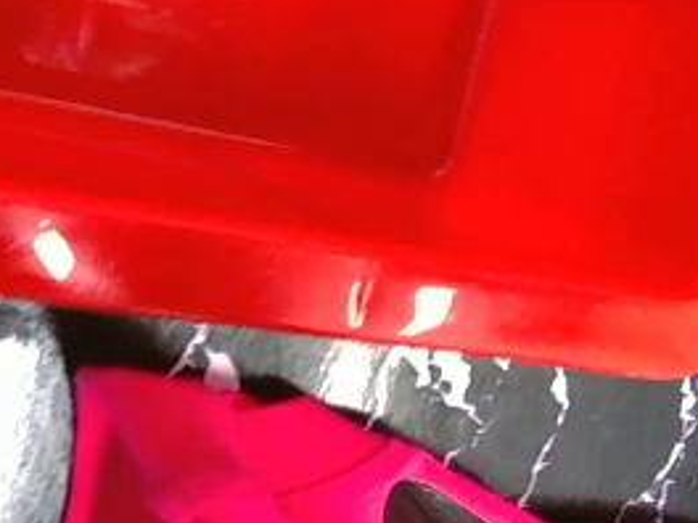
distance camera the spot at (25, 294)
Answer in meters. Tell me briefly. Depth: 0.119 m.
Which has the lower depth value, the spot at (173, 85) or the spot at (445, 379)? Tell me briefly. The closer one is the spot at (173, 85).
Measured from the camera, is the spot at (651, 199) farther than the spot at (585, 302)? Yes
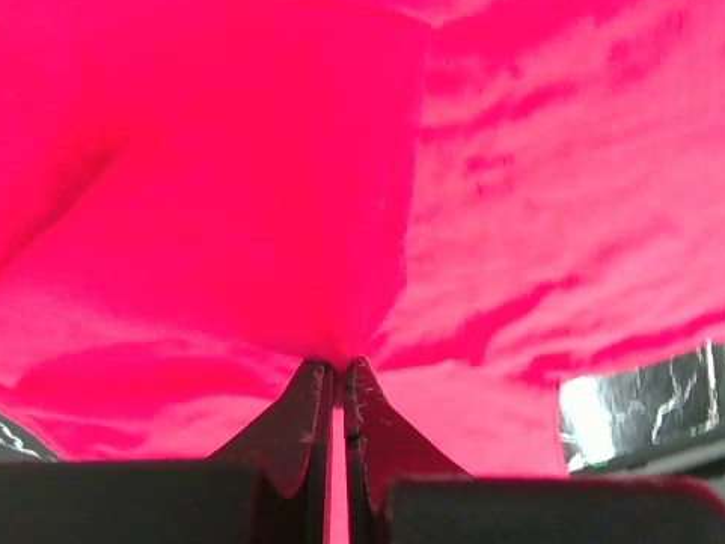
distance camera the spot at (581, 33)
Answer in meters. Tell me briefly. Depth: 0.185 m.
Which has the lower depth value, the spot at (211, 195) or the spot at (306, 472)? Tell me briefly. The closer one is the spot at (306, 472).
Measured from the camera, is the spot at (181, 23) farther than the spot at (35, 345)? No
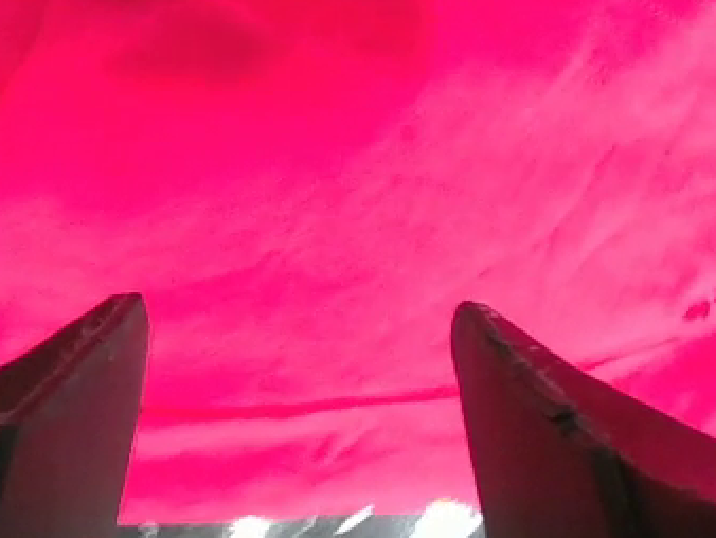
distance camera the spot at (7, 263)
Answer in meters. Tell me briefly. Depth: 0.178 m.
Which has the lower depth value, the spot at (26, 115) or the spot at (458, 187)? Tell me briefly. The closer one is the spot at (26, 115).
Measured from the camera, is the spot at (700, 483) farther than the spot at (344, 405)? No
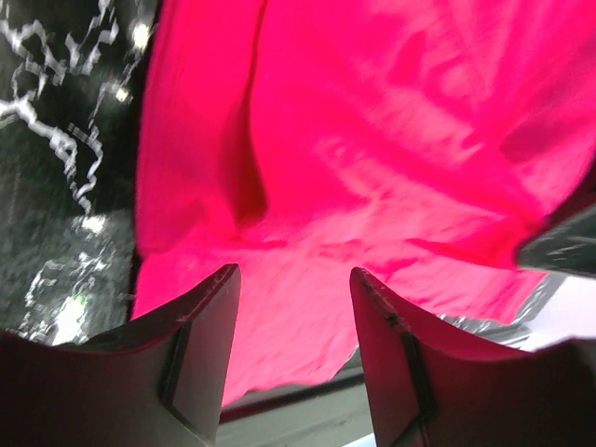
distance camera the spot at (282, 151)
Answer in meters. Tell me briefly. Depth: 0.158 m.
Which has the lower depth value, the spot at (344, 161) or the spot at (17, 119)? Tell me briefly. The closer one is the spot at (17, 119).
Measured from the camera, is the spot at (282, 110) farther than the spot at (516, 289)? No
